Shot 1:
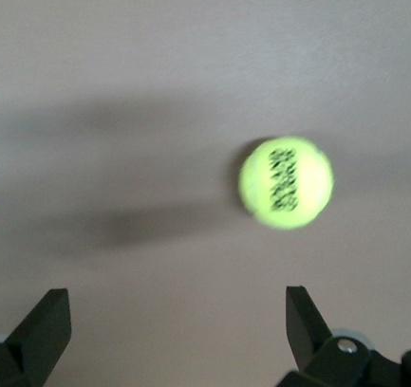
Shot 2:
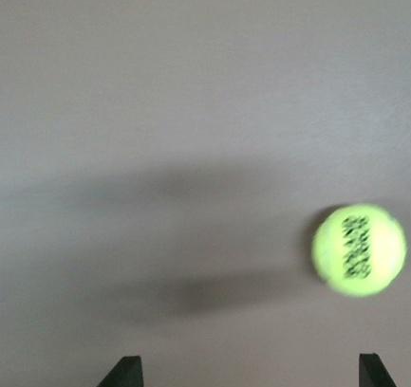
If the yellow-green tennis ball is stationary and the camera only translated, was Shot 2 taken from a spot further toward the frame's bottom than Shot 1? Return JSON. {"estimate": "no"}
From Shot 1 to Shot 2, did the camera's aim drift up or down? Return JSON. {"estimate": "up"}
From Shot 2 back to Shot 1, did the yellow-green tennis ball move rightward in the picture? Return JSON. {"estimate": "no"}
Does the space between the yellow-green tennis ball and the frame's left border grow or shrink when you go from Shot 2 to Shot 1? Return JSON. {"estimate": "shrink"}
